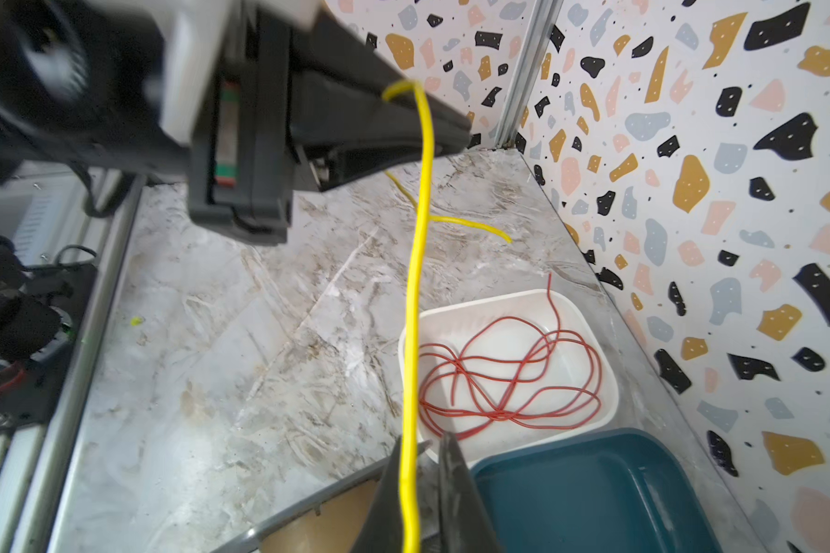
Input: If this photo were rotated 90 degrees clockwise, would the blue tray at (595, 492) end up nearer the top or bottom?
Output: bottom
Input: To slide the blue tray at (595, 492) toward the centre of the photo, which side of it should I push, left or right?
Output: right
